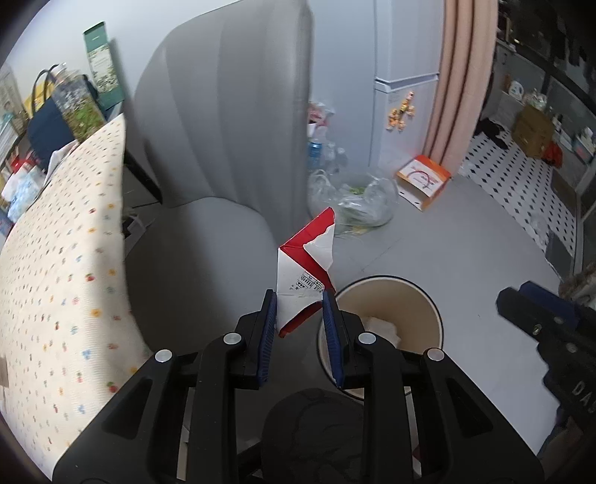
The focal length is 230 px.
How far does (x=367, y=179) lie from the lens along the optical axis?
78.4 centimetres

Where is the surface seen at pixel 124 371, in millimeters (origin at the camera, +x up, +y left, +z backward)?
(-88, 115, -100)

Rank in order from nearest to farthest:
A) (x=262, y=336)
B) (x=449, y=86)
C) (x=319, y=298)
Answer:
(x=262, y=336)
(x=319, y=298)
(x=449, y=86)

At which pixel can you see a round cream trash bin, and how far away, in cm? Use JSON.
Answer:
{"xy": [394, 298], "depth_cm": 45.1}

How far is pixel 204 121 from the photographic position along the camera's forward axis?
0.414 metres

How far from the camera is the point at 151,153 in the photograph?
1.505ft

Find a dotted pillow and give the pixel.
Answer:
(63,253)

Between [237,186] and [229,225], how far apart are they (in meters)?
0.092

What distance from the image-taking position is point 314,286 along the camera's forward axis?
5.23 inches

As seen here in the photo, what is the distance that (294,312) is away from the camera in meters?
0.126

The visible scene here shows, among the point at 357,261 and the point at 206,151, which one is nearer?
the point at 206,151

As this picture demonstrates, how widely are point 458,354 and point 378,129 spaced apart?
919 mm

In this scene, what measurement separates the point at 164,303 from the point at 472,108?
4.308ft

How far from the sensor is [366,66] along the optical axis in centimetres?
58.9

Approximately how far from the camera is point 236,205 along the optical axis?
0.546 m

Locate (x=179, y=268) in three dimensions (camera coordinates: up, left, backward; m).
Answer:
(-0.067, 0.263, -0.461)

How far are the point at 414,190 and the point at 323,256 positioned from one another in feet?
3.342

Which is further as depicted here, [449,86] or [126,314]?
[449,86]

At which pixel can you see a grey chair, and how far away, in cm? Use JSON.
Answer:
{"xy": [223, 130], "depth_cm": 41.4}

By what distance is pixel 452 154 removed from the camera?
92.3 centimetres
